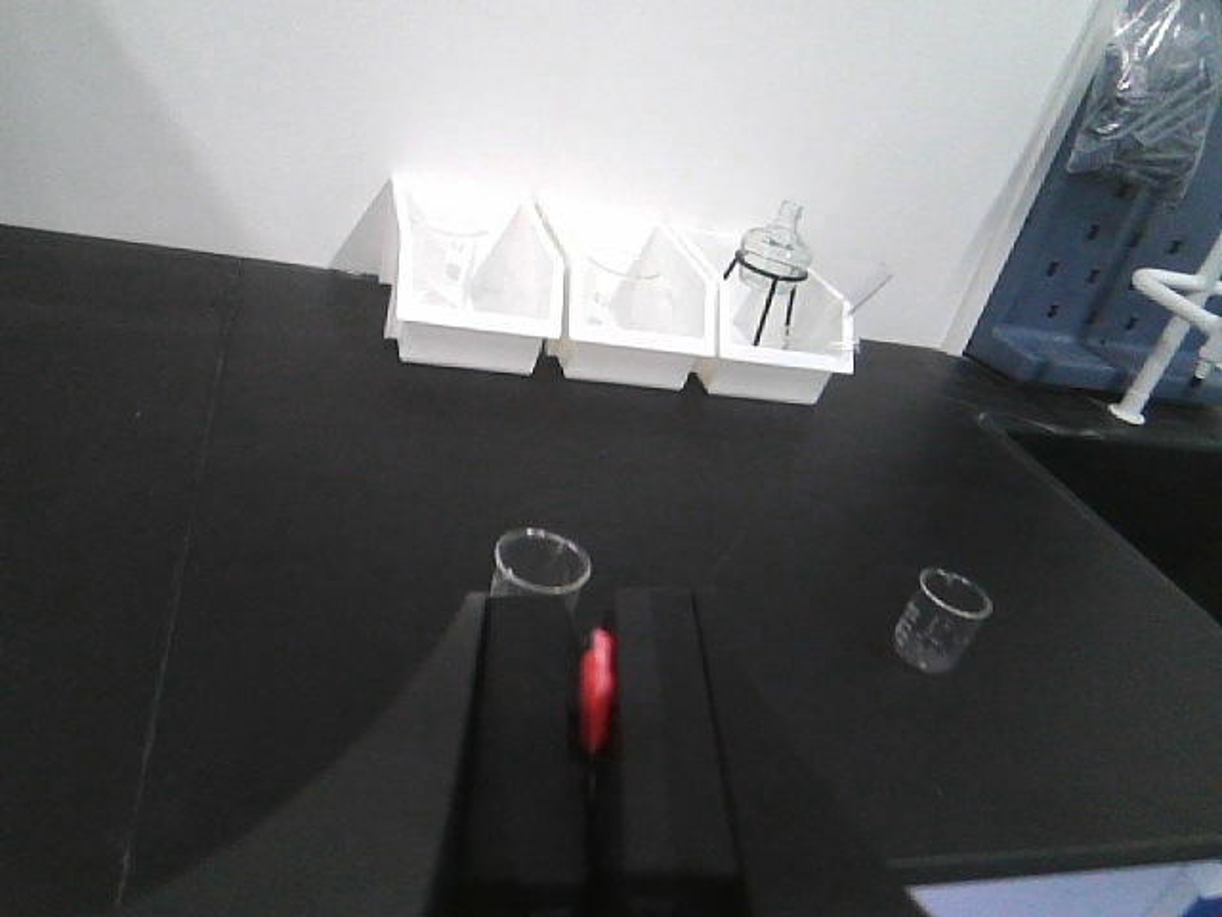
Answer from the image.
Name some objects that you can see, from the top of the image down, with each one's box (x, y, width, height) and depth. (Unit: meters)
1. clear plastic bag: [1067, 0, 155, 201]; 1.070 m
2. blue plastic panel: [966, 118, 256, 285]; 1.274 m
3. white plastic bin: [384, 174, 179, 200]; 1.035 m
4. white plastic bin: [542, 199, 174, 191]; 0.967 m
5. clear glass cup: [412, 220, 77, 86]; 1.012 m
6. white plastic bin: [680, 229, 175, 176]; 0.964 m
7. white pipe: [1109, 233, 113, 193]; 1.063 m
8. clear glass cup: [586, 248, 86, 83]; 0.944 m
9. clear glass cup: [491, 527, 101, 86]; 0.574 m
10. clear glass cup: [894, 567, 99, 107]; 0.646 m

